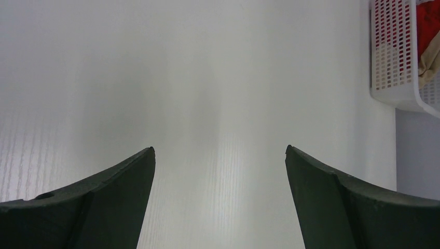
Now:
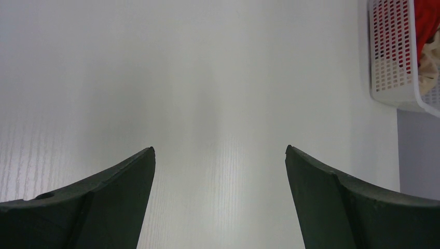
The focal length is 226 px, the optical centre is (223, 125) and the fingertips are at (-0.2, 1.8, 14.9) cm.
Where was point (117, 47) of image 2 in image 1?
[117, 44]
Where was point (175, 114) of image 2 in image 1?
[174, 112]
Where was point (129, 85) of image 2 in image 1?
[128, 83]
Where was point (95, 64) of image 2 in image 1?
[94, 60]
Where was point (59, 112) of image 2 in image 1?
[56, 110]
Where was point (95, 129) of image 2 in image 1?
[92, 128]
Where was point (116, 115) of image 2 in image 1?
[113, 114]
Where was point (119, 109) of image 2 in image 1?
[117, 107]
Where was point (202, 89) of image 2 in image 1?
[203, 85]
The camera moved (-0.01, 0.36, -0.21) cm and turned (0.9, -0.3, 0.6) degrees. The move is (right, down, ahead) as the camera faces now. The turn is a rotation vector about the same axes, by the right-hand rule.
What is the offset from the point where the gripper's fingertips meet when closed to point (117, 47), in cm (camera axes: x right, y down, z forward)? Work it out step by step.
Same point in image 1: (117, 44)
Lens distortion: small
With the camera's turn undone = (117, 44) rotated by (-0.9, 0.3, -0.6) degrees = (118, 49)
Parallax in y = 49 − 47 = 2 px, too small to triangulate
Estimated depth ≈ 25.4 cm
Right of the camera ≈ -12.1 cm
Down from the camera ≈ -8.8 cm
Offset = (right, down, depth) − fingertips = (-12.1, -8.8, 25.4) − (-0.2, 1.8, 14.9) = (-11.9, -10.6, 10.5) cm
Between the fingers? no
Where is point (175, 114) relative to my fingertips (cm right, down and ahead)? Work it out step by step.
Same point in image 1: (174, 112)
Lens distortion: small
With the camera's turn undone = (174, 112) rotated by (-0.9, 0.3, -0.6) degrees = (175, 116)
Parallax in y = 116 − 114 = 2 px, too small to triangulate
Estimated depth ≈ 28.5 cm
Right of the camera = (x − centre x) × depth ÷ focal length = (175 − 223) × 28.5 ÷ 226 = -6.1 cm
Down from the camera = (y − centre y) × depth ÷ focal length = (114 − 125) × 28.5 ÷ 226 = -1.4 cm
Offset = (right, down, depth) − fingertips = (-6.1, -1.4, 28.5) − (-0.2, 1.8, 14.9) = (-5.9, -3.2, 13.6) cm
Between the fingers? no
